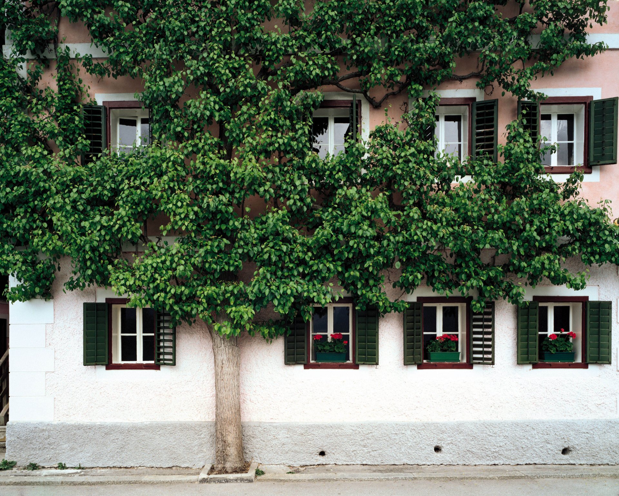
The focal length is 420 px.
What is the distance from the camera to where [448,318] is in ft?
25.5

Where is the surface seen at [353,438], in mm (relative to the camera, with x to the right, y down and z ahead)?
(772, 3366, 7445)

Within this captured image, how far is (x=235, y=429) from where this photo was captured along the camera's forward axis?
7203 mm

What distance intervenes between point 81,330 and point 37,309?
2.77 feet

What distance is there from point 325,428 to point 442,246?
3.80 metres

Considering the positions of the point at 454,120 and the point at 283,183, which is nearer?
the point at 283,183

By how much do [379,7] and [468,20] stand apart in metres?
1.51

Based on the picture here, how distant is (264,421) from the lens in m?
7.49

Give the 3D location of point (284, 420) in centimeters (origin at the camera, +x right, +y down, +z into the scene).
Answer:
(-44, 307, 749)

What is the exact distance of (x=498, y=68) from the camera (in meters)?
7.25

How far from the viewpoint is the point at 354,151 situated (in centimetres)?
675

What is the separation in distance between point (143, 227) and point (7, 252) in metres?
2.17

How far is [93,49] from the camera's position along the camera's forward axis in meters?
7.54

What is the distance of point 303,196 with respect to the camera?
22.2 feet

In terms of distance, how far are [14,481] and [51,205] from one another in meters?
4.59

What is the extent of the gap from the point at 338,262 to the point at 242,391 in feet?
9.88

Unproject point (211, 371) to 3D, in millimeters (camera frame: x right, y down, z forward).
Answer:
(-1754, 2203, 7523)

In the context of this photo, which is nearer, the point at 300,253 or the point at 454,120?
the point at 300,253

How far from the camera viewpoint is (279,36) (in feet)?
22.5

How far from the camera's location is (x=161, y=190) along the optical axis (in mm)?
6582
